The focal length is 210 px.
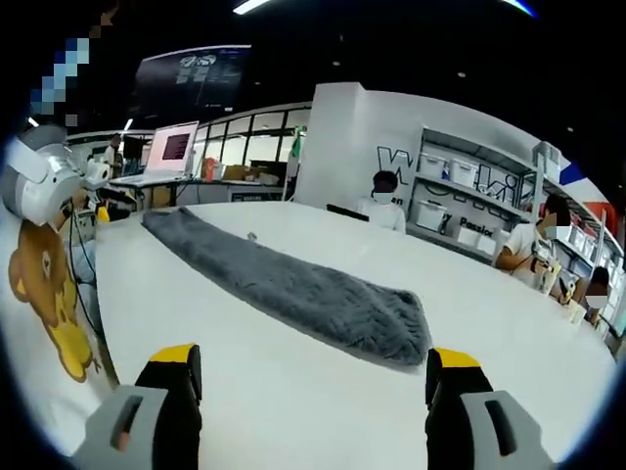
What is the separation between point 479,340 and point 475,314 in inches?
3.96

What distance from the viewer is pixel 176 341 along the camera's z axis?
0.16m

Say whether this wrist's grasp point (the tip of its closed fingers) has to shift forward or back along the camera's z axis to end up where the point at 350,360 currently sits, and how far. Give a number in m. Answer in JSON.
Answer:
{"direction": "forward", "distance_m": 0.057}

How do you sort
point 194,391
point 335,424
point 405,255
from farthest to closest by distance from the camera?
point 405,255 > point 335,424 > point 194,391

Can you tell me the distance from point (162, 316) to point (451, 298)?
1.657ft

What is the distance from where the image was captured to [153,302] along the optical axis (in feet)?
0.66

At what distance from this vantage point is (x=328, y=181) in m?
2.89

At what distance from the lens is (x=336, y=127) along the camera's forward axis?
8.854ft

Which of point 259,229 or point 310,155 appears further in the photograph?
point 310,155

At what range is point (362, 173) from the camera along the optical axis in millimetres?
2665

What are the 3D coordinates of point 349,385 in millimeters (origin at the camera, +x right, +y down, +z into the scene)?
(30, 118, 152)

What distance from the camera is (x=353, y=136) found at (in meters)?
2.62

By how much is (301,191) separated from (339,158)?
0.77 m

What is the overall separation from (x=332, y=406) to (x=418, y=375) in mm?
98

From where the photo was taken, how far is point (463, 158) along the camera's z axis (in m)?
1.83

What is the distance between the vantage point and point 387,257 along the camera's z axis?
621mm

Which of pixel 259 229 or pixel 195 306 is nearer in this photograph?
pixel 195 306

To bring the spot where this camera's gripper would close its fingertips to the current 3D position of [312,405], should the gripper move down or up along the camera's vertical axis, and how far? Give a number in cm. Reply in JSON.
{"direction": "down", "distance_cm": 6.5}

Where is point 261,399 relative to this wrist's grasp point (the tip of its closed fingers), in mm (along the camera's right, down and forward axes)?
(-52, 59, -3)

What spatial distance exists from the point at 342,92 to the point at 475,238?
2812 mm

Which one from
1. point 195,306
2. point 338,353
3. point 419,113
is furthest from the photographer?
point 419,113

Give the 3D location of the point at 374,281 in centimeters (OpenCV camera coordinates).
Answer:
(12.0, 6.2, 40.3)

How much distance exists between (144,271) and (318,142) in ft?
10.24

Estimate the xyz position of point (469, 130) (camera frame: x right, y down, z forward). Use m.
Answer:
(2.096, -1.627, 1.832)

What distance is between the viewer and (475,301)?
1.183ft

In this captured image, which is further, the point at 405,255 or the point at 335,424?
the point at 405,255

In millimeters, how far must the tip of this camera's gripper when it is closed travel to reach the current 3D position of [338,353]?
83
